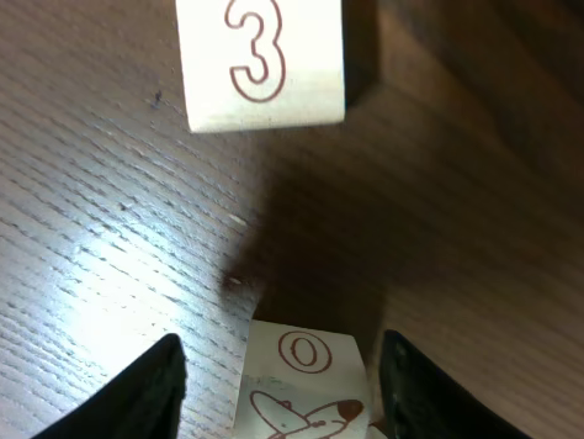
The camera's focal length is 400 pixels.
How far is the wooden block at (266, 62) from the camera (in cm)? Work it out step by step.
Actual size ~ 2.9 cm
Edges: (182, 66), (341, 60)
Size in the image = sqrt((341 - 182)**2 + (66 - 60)**2) = 159 px
Depth = focal length * actual size / size in the image = 400 * 2.9 / 159 = 7.3 cm
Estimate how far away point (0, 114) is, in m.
0.106
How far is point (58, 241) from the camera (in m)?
0.113
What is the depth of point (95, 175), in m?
0.110
